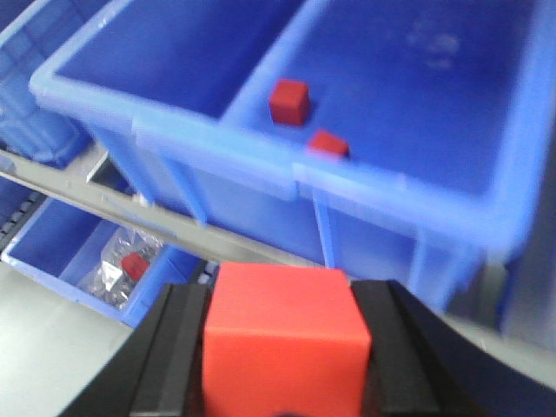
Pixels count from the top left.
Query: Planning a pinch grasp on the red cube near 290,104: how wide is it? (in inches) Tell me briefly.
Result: The real width of the red cube near 290,104 is roughly 1.8 inches.
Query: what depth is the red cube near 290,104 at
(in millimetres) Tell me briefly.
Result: The range from the camera to the red cube near 290,104 is 465 millimetres.
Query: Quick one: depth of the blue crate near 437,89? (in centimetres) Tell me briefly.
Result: The estimated depth of the blue crate near 437,89 from the camera is 49.0 centimetres.
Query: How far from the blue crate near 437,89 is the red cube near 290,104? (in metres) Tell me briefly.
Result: Going straight from the red cube near 290,104 to the blue crate near 437,89 covers 0.171 metres.
